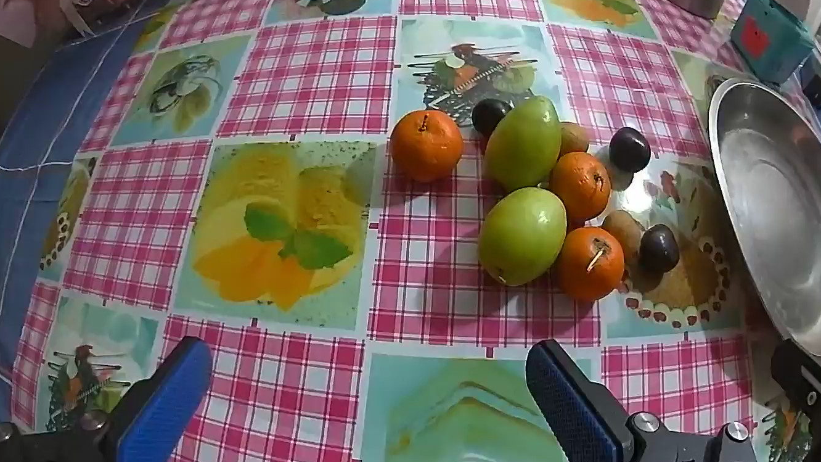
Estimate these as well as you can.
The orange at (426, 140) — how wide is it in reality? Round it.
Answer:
4 centimetres
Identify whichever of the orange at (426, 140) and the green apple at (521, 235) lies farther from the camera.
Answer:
the orange
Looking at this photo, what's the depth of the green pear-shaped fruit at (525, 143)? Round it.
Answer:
18 centimetres
